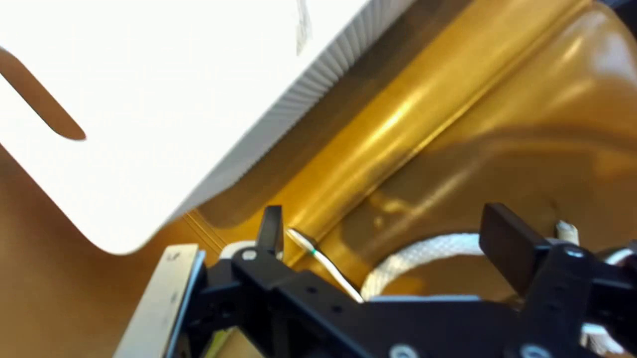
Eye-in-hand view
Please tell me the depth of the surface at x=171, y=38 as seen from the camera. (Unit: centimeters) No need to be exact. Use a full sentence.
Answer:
The depth of the surface at x=171, y=38 is 35 cm.
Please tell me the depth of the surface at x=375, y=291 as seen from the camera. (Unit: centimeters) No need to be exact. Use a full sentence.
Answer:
The depth of the surface at x=375, y=291 is 34 cm.
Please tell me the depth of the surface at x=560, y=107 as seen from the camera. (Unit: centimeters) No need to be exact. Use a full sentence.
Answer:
The depth of the surface at x=560, y=107 is 30 cm.
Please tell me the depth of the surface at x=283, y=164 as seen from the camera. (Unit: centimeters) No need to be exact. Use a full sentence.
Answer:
The depth of the surface at x=283, y=164 is 35 cm.
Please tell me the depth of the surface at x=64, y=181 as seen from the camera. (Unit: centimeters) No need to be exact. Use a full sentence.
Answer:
The depth of the surface at x=64, y=181 is 22 cm.
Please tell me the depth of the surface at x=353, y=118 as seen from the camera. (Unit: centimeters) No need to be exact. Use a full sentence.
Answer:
The depth of the surface at x=353, y=118 is 33 cm.
